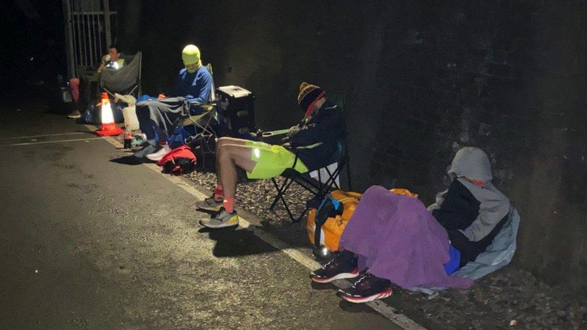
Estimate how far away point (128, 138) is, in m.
9.367
